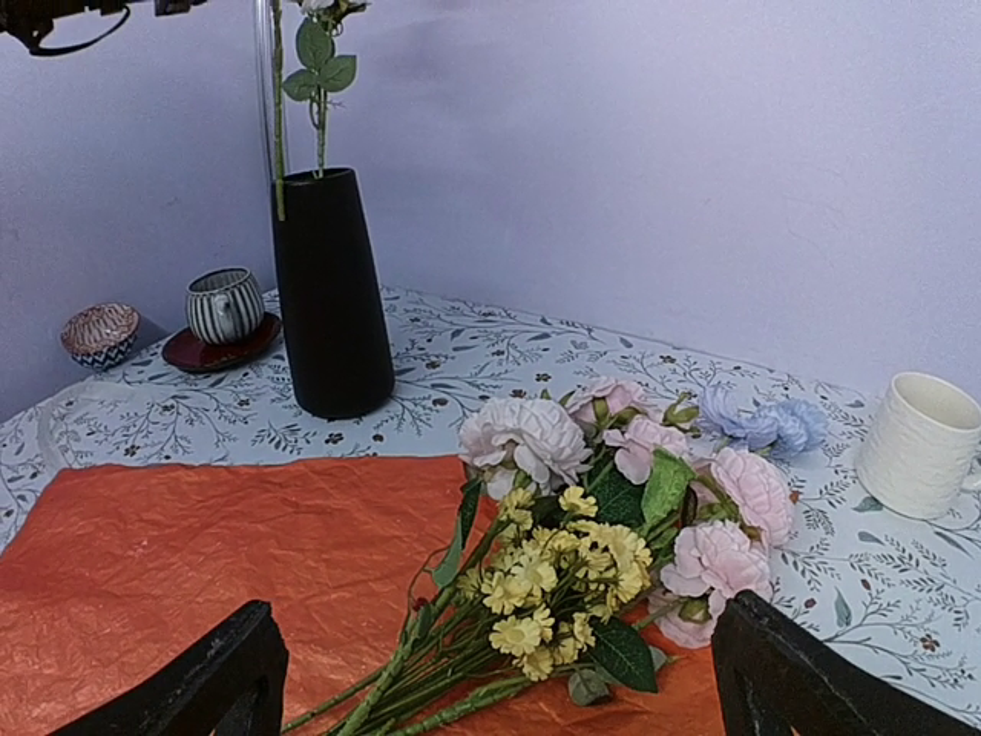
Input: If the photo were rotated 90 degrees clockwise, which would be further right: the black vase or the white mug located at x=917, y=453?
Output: the black vase
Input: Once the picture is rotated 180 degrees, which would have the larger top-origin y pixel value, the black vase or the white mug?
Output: the black vase
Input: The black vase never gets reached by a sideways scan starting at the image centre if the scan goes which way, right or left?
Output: right
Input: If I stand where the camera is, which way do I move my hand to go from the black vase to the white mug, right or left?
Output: right
